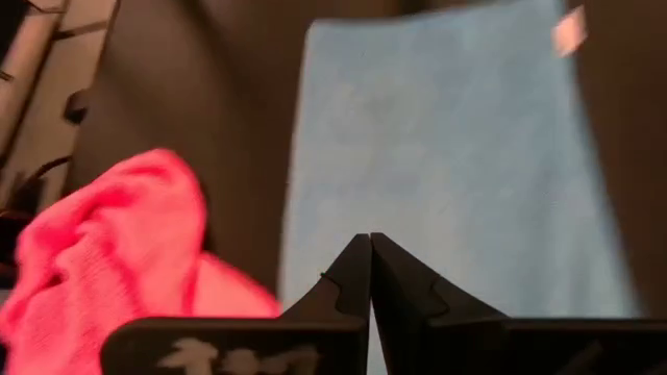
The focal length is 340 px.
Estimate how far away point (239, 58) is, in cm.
31.5
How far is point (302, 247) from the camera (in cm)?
23.2
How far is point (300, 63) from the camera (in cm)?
29.3
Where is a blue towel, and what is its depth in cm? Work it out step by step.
Pixel: (443, 157)
Edge pixels: (292, 158), (594, 158)
Apparent span = 594 - 292 = 302 px
Physical span ≈ 19.9 cm
Distance = focal length · physical span / apparent span = 340 · 19.9 / 302 = 22.4 cm
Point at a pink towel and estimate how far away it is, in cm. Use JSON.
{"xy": [117, 267], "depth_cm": 24.0}
